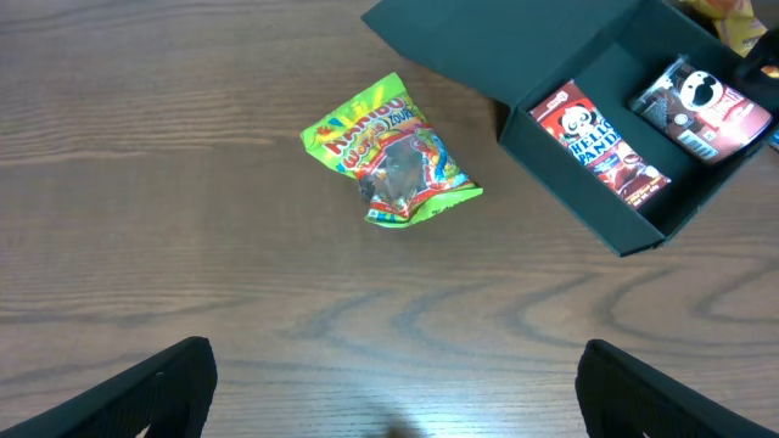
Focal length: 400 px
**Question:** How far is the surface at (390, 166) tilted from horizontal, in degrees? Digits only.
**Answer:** 11

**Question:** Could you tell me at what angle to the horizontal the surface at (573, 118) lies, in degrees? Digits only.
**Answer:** 5

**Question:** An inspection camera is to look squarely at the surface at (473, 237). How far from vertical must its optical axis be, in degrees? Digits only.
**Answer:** 0

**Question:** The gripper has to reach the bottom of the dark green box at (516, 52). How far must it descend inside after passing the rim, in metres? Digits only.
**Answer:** 0.079

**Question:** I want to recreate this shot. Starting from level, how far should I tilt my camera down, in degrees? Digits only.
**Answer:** 76

